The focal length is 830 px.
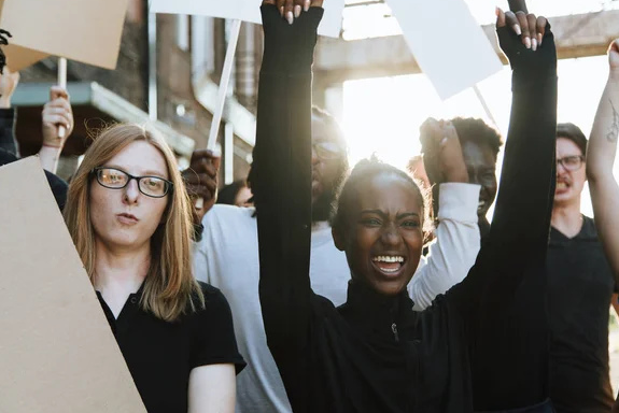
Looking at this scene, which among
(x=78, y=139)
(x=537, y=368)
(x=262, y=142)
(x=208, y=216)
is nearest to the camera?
(x=262, y=142)

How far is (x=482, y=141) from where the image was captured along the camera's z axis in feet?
9.11

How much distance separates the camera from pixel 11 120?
2.76m

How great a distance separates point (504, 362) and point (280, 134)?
0.77 m

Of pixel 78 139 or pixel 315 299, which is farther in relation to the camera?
pixel 78 139

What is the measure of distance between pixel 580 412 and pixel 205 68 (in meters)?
9.07

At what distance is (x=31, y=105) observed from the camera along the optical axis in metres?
5.33

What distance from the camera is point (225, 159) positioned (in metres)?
11.6

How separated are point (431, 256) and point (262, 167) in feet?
2.43

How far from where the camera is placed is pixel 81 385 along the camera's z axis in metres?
1.52

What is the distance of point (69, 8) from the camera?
2.51 meters

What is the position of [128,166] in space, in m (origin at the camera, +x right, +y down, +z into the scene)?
(-0.39, -0.09, 1.79)

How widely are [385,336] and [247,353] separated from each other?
0.63 m

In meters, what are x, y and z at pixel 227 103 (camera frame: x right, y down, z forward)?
(-1.13, -1.42, 11.46)

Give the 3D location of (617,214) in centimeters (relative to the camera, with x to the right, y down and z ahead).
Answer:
(74, 2, 197)

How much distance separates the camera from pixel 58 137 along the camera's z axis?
262 centimetres

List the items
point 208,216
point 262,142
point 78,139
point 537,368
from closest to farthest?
point 262,142
point 537,368
point 208,216
point 78,139

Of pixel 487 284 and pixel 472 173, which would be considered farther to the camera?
pixel 472 173

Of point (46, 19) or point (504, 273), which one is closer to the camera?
point (504, 273)

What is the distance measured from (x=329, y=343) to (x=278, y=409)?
57cm

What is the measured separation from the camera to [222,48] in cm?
1185

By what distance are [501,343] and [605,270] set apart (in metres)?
0.83

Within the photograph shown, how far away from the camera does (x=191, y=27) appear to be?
10.5 m
